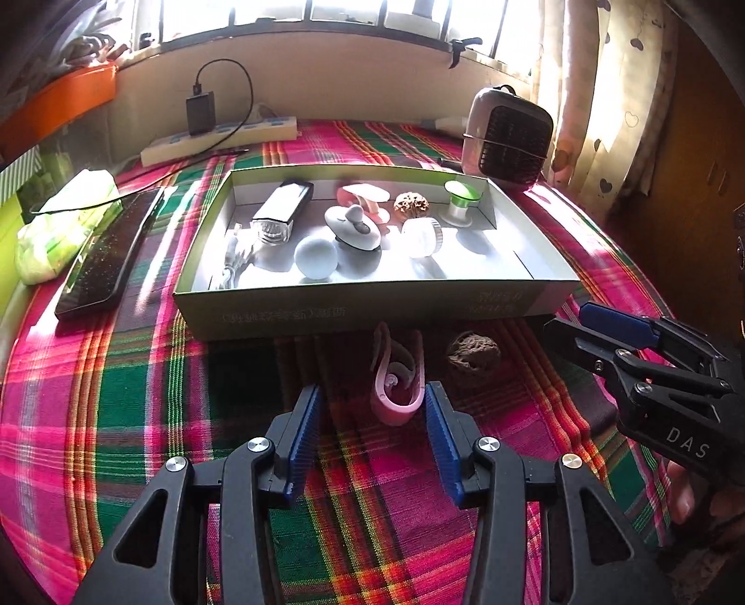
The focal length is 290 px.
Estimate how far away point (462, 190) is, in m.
0.222
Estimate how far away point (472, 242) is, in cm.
22.6
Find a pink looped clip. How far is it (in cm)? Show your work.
Position in the image: (399, 377)
Opposite edges: (397, 426), (398, 342)
Apparent size = √((398 − 397)² + (426 − 342)²) = 84 px
Actual size ≈ 3.9 cm
Depth = focal length × actual size ÷ apparent size = 290 × 3.9 ÷ 84 = 13.5 cm
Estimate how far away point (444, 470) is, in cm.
7.8
